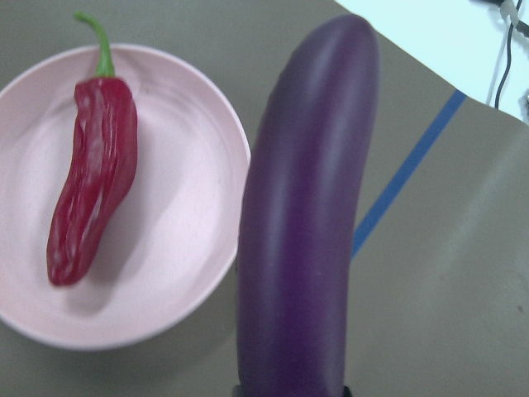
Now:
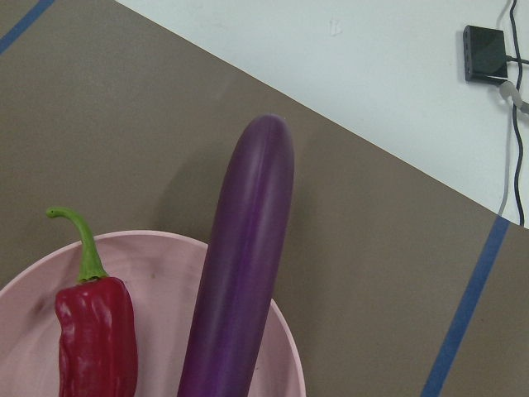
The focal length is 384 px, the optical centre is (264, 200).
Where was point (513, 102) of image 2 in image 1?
[511, 22]
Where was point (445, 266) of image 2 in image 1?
[403, 124]
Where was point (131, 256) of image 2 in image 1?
[139, 78]
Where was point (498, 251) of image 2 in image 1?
[452, 118]
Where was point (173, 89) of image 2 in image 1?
out of view
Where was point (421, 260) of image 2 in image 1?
[383, 117]
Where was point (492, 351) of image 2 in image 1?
[429, 194]
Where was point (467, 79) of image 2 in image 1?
out of view
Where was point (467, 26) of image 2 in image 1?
out of view
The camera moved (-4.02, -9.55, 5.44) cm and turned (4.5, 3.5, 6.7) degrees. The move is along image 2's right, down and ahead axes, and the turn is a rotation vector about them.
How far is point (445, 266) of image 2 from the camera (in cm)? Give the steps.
Same point in image 1: (403, 124)
Lens distortion: small
Corrected for the turn = (403, 124) rotated by (-4.5, -3.5, -6.7) degrees = (368, 142)
Shift in y = 142 - 266 = -124 px
Pixels from centre = 142 - 200 = -58 px
Depth = (focal length * move down - pixels from centre * move ahead) / shift = (384 * (-9.55) - (-58) * 5.44) / (-124) = (-3667.2 - (-315.52)) / (-124) = -3351.68 / (-124) = 27.0 cm
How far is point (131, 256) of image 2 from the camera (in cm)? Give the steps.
Same point in image 1: (139, 78)
Lens distortion: small
Corrected for the turn = (139, 78) rotated by (-4.5, -3.5, -6.7) degrees = (104, 125)
Shift in y = 125 - 256 = -131 px
Pixels from centre = 125 - 200 = -75 px
Depth = (focal length * move down - pixels from centre * move ahead) / shift = (384 * (-9.55) - (-75) * 5.44) / (-131) = (-3667.2 - (-408)) / (-131) = -3259.2 / (-131) = 24.9 cm
